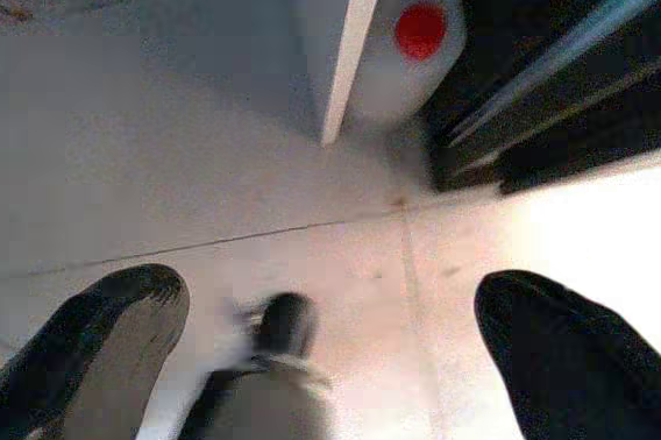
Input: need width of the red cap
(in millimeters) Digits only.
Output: 46
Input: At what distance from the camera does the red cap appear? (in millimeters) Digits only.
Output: 440
